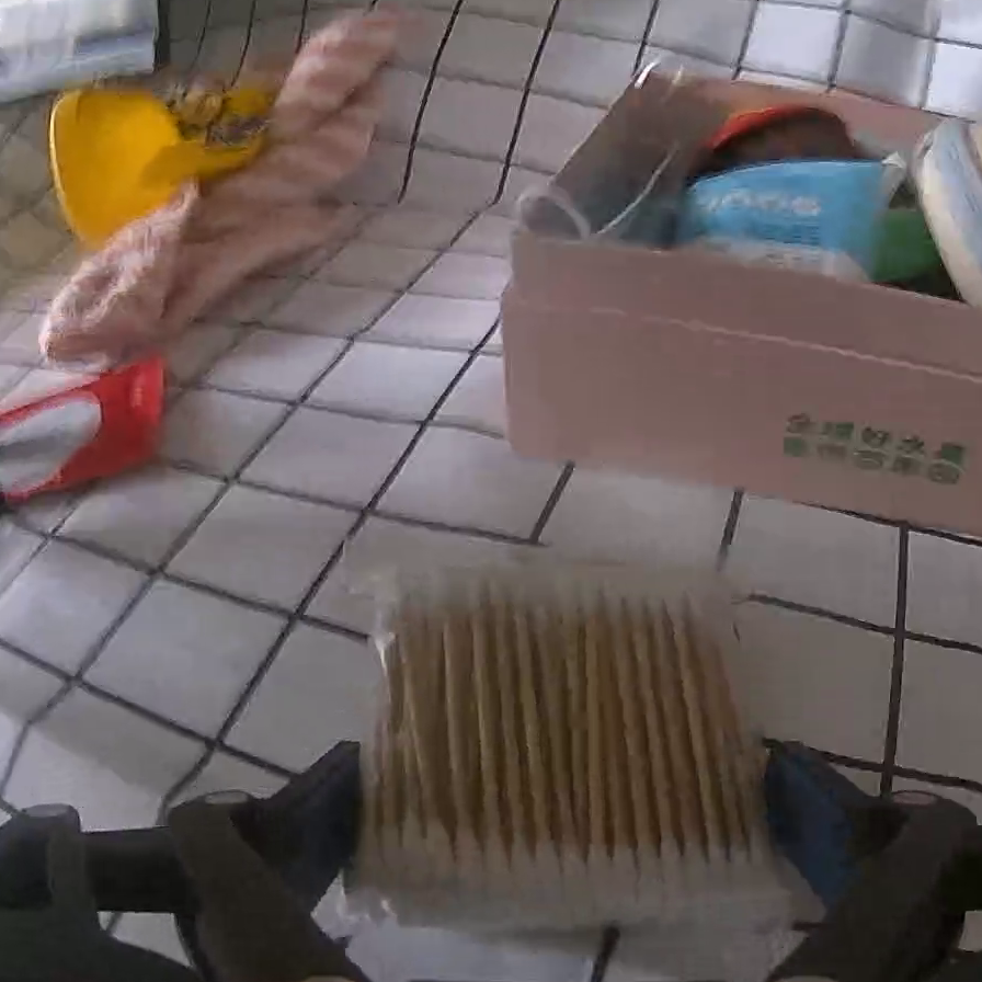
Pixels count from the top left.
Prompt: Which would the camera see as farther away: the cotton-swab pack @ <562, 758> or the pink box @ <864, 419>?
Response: That's the pink box.

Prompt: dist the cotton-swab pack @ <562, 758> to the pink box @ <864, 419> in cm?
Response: I'd say 12.8 centimeters.

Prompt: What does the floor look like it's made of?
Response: Ceramic tile

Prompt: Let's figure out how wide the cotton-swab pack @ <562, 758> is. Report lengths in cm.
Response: I'd estimate 6.4 centimeters.

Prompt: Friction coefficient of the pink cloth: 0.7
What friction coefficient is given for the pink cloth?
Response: 0.7

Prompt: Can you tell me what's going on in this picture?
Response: A gripper holds a clear pack of thin, pointed wooden-looking sticks above a white tiled surface, with an open box of packets, a pink cloth, a yellow object and a red packet nearby.

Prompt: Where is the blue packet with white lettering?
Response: In the pink box

